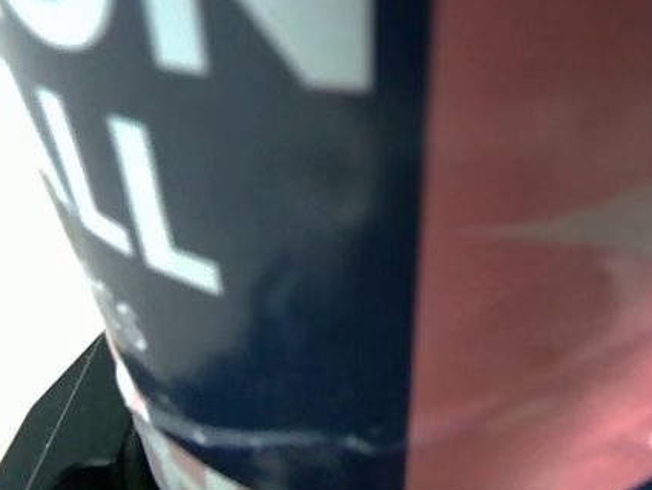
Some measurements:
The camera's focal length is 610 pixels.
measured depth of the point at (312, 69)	3.8 cm
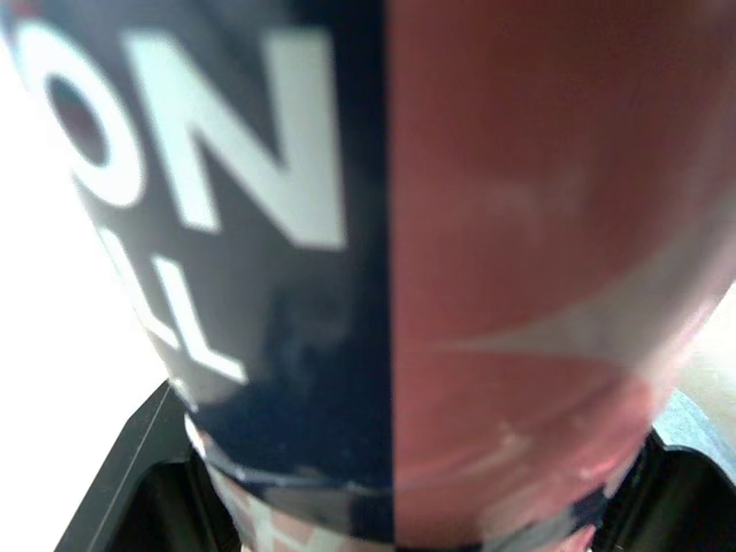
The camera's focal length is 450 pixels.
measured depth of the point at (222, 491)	6.1 cm
